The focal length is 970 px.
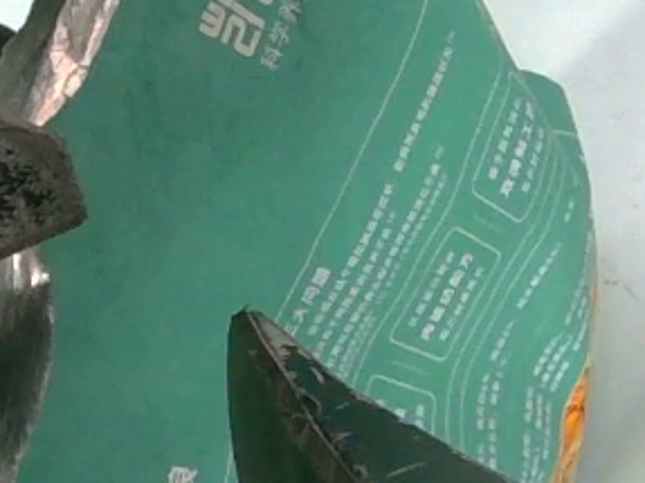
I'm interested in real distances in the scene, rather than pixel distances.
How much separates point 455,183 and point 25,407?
0.104 meters

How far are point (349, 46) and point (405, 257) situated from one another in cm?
4.7

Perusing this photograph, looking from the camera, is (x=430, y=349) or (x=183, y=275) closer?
(x=183, y=275)

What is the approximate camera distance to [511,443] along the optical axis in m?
0.251

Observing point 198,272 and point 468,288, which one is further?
point 468,288

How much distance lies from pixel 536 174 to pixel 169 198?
9.7 cm

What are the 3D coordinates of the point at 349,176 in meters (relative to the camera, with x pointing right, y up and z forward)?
(0.004, 0.013, 0.190)

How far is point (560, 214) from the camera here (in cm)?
24.1

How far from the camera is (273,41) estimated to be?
0.565ft

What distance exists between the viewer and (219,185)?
0.172 metres

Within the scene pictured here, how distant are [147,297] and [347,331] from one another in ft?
0.166

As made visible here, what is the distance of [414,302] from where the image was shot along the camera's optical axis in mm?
212

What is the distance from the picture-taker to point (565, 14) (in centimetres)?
51.7

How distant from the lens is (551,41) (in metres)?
0.515

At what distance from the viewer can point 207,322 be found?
17.5cm

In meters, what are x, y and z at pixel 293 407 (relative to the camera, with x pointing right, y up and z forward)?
(-0.003, -0.017, 0.104)

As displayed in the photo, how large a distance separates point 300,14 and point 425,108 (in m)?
0.036

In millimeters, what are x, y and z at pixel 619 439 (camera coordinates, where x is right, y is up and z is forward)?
(126, -87, 465)

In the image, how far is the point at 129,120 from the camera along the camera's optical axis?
15.5 centimetres

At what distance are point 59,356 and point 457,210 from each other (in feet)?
0.310
